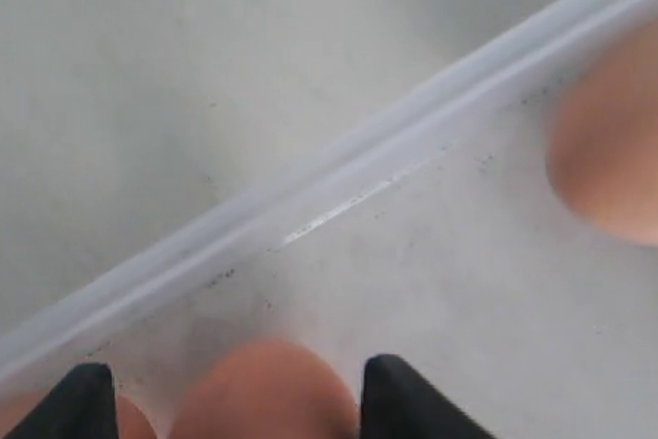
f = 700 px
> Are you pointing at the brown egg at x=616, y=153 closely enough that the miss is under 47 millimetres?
No
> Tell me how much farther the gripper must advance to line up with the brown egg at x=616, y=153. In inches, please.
0.7 inches.
